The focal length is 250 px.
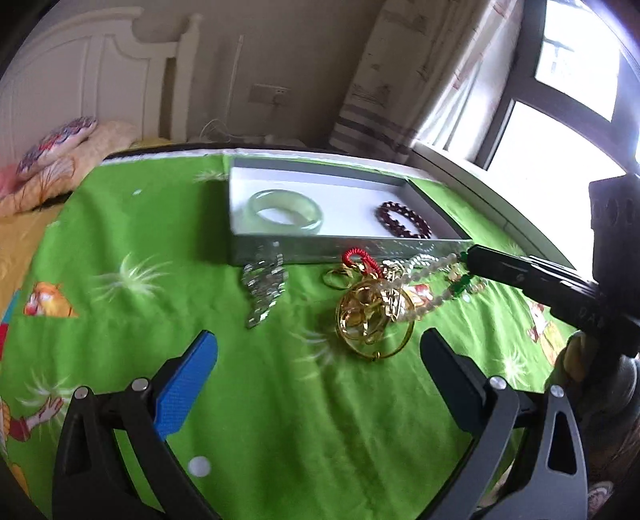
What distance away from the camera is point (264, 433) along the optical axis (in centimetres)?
11.2

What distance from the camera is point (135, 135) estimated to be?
2.345 ft

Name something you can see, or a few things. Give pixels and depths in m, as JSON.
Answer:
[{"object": "green cloth", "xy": [280, 400], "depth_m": 0.130}]

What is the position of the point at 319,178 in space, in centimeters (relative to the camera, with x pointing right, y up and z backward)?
(0.0, 12.8, -35.6)

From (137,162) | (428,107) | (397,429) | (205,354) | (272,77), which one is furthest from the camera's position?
(272,77)

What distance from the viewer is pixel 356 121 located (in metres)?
0.840

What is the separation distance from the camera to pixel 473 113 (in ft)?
2.320

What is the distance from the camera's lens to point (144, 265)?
0.171m

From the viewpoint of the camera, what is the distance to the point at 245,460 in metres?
0.097

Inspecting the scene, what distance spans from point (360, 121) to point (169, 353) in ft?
3.171

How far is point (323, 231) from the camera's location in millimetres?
269

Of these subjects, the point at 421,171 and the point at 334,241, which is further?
the point at 421,171

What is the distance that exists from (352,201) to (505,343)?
0.276m

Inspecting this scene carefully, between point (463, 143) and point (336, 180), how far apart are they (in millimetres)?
812

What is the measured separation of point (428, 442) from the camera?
0.404 ft

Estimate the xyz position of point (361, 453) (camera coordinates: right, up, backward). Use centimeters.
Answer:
(2.5, -11.3, -11.4)

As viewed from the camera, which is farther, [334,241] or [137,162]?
[137,162]

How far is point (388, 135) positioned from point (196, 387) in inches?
37.65
